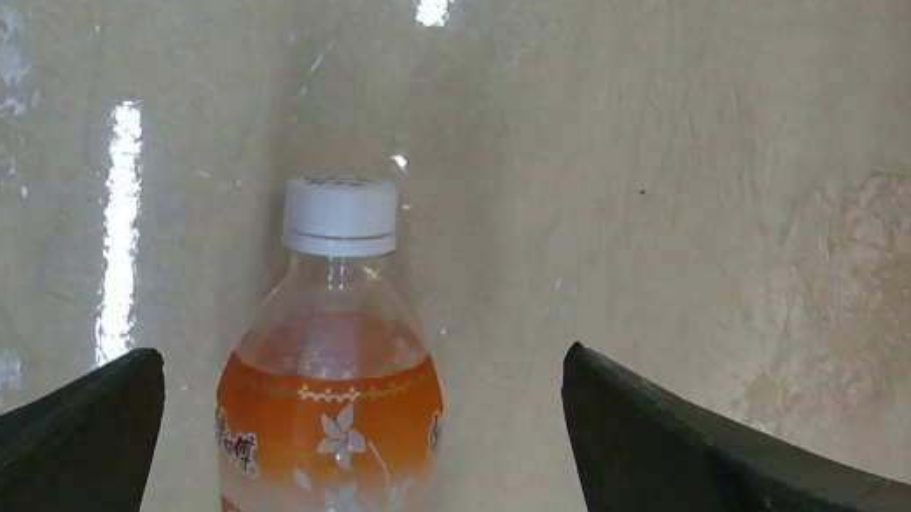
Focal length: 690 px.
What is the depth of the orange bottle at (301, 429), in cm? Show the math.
Physical size ≈ 6.0 cm
Opposite edges: (215, 429), (441, 429)
Size in the image = 441 - 215 = 226 px
Distance = focal length * physical size / size in the image = 690 * 6.0 / 226 = 18.3 cm
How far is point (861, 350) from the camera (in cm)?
24.4
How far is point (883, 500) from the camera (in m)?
0.065
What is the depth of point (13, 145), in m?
0.208
